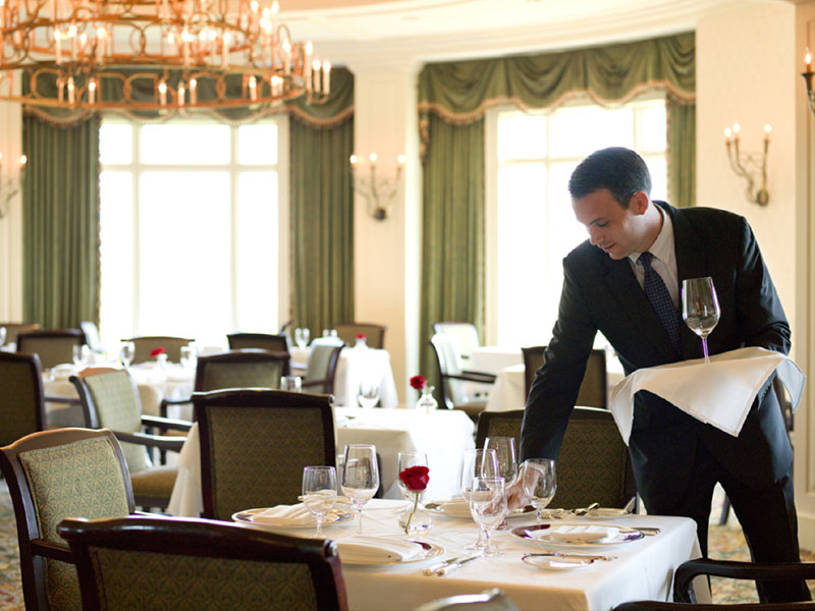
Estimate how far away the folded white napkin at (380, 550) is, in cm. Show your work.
Endpoints: (338, 550), (425, 550)
True size ≈ 17.1 cm
Size in pixels = 425 − 338 = 87 px
Focal length ≈ 1050 px
Depth = focal length × true size ÷ size in pixels = 1050 × 17.1 ÷ 87 = 206.4 cm
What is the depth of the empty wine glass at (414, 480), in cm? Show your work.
Endpoints: (420, 451), (418, 507)
True size ≈ 12.6 cm
Size in pixels = √((420 − 418)² + (507 − 451)²) = 56 px
Depth = focal length × true size ÷ size in pixels = 1050 × 12.6 ÷ 56 = 236.2 cm
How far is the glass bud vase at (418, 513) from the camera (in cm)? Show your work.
Endpoints: (411, 492), (411, 534)
True size ≈ 9.5 cm
Size in pixels = 534 − 492 = 42 px
Depth = focal length × true size ÷ size in pixels = 1050 × 9.5 ÷ 42 = 237.5 cm
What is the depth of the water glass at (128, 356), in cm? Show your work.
Endpoints: (127, 340), (126, 368)
True size ≈ 17.1 cm
Size in pixels = √((127 − 126)² + (368 − 340)²) = 28 px
Depth = focal length × true size ÷ size in pixels = 1050 × 17.1 ÷ 28 = 641.2 cm
